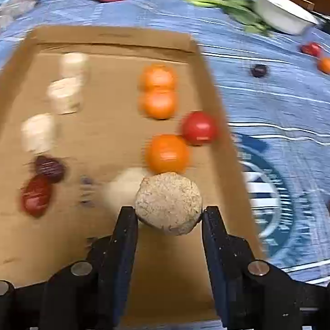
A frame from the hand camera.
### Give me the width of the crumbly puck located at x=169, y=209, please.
Approximately 2.9 centimetres

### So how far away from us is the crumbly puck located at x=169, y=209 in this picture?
Approximately 11.4 centimetres

